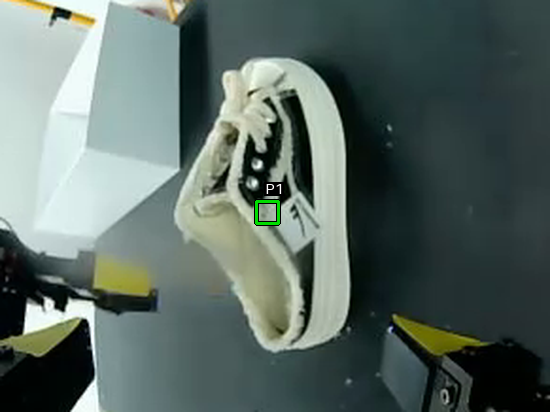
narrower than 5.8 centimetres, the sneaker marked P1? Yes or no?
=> no
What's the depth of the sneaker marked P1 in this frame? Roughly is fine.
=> around 29 centimetres
